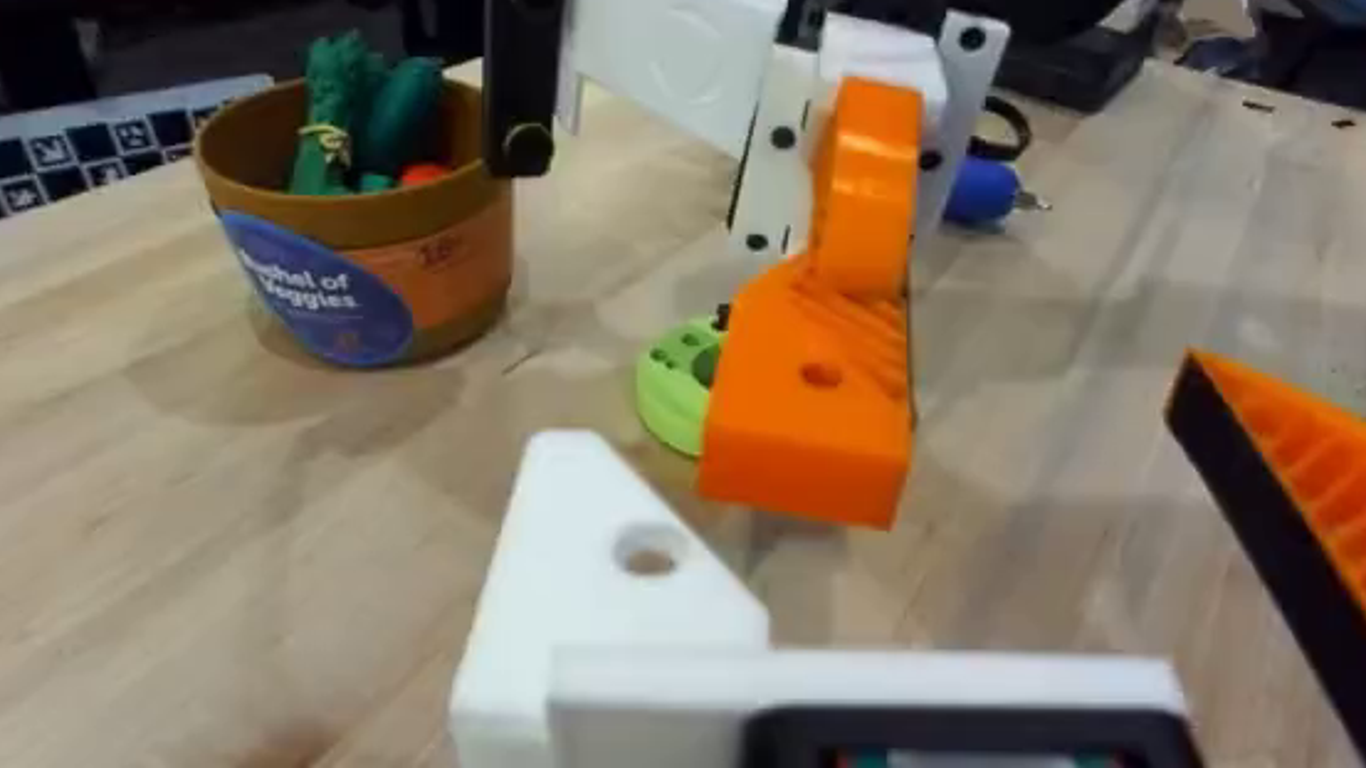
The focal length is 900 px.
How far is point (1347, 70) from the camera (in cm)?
150.3
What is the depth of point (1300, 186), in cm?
68.5
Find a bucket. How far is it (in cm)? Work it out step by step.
Pixel: (376, 270)
Endpoints: (237, 260), (488, 176)
Apparent span = √((488 − 237)² + (260 − 176)²) = 265 px
Actual span ≈ 11.3 cm
Depth = focal length × actual span ÷ apparent span = 900 × 11.3 ÷ 265 = 38.4 cm
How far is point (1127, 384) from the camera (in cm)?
46.7
